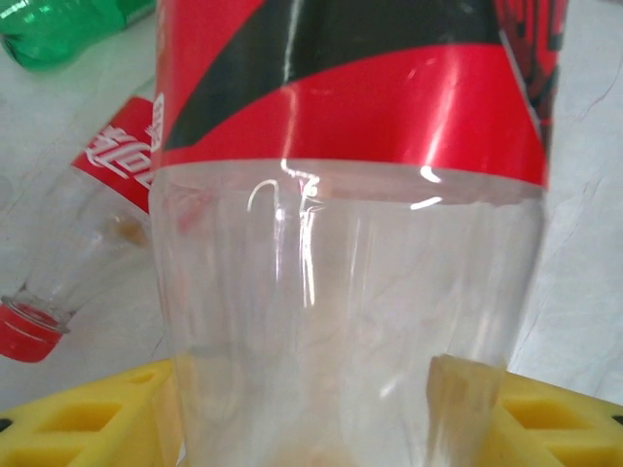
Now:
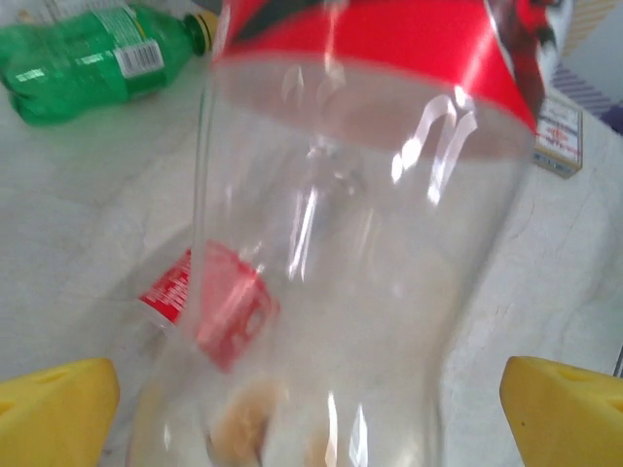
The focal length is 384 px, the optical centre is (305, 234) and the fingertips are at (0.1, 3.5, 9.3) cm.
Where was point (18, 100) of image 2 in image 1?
[10, 44]
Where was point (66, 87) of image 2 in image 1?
[56, 20]
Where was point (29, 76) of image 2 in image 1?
[10, 11]
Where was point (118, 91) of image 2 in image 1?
[112, 16]
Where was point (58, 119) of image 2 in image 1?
[59, 61]
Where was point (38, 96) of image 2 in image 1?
[27, 35]
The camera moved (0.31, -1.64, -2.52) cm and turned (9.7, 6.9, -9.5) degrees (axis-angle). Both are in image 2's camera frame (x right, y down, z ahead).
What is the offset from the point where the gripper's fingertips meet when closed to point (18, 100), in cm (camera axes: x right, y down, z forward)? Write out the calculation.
Same point in image 1: (10, 44)
Lens distortion: small
With the camera's turn undone = (10, 44) rotated by (-9.7, -6.9, 9.5) degrees = (-10, 56)
Parallax in y = 56 - 100 = -44 px
Pixels from centre = 56 - 234 = -178 px
Depth = (focal length * move down - pixels from centre * move ahead) / parallax = (384 * (-1.64) - (-178) * (-2.52)) / (-44) = (-629.76 - 448.56) / (-44) = -1078.32 / (-44) = 24.5 cm
Right of the camera: about -18.6 cm
Down from the camera: about -8.7 cm
Offset = (right, down, depth) - fingertips = (-18.6, -8.7, 24.5) - (0.1, 3.5, 9.3) = (-18.7, -12.2, 15.2) cm
Between the fingers? no
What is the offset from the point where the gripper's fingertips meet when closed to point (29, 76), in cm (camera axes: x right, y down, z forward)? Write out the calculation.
Same point in image 1: (10, 11)
Lens distortion: small
With the camera's turn undone = (10, 11) rotated by (-9.7, -6.9, 9.5) degrees = (0, 26)
Parallax in y = 26 - 76 = -50 px
Pixels from centre = 26 - 234 = -208 px
Depth = (focal length * move down - pixels from centre * move ahead) / parallax = (384 * (-1.64) - (-208) * (-2.52)) / (-50) = (-629.76 - 524.16) / (-50) = -1153.92 / (-50) = 23.1 cm
Right of the camera: about -16.9 cm
Down from the camera: about -9.6 cm
Offset = (right, down, depth) - fingertips = (-16.9, -9.6, 23.1) - (0.1, 3.5, 9.3) = (-17.0, -13.1, 13.8) cm
Between the fingers? no
